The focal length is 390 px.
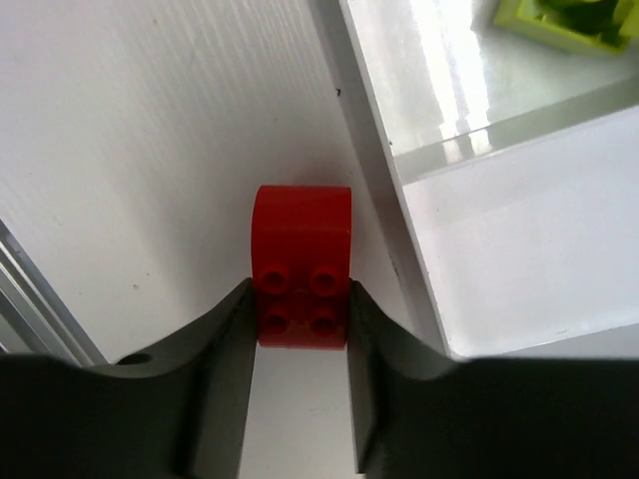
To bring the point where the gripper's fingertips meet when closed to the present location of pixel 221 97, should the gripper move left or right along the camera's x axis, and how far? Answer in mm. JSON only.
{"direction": "left", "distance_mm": 30}

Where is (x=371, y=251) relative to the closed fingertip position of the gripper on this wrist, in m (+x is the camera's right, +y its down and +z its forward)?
(0.028, -0.014, 0.013)

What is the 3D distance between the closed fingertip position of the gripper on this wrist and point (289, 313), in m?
0.019

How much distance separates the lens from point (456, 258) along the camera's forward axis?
0.159 m

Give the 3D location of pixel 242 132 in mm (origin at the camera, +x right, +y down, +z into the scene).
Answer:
(-29, -43, 147)

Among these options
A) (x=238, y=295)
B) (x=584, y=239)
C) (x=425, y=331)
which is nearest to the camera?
(x=238, y=295)

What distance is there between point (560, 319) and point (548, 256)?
3.2 cm

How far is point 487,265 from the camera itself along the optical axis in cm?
16.0

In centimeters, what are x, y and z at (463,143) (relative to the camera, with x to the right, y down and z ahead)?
(5.2, -3.7, 14.0)

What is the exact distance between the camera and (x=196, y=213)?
162mm

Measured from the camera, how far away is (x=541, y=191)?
145 mm

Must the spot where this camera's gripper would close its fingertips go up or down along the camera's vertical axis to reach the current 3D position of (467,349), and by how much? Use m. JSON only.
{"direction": "down", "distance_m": 0.031}

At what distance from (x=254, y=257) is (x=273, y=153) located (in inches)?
1.79

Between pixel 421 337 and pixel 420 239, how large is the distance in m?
0.049

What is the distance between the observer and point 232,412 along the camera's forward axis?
100 millimetres

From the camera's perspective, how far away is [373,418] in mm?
70

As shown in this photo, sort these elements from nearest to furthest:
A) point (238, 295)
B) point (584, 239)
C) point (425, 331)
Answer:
1. point (238, 295)
2. point (584, 239)
3. point (425, 331)

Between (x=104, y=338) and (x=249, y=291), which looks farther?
(x=104, y=338)

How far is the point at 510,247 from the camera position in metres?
0.156

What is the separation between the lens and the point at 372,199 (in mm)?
153

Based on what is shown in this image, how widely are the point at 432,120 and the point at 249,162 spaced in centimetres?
7.0

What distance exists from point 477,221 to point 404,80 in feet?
0.197

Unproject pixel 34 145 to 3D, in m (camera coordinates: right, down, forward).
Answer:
(-0.115, -0.041, 0.156)

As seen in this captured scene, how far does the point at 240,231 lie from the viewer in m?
0.164

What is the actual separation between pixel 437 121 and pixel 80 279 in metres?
0.171

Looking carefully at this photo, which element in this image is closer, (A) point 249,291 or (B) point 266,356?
(A) point 249,291
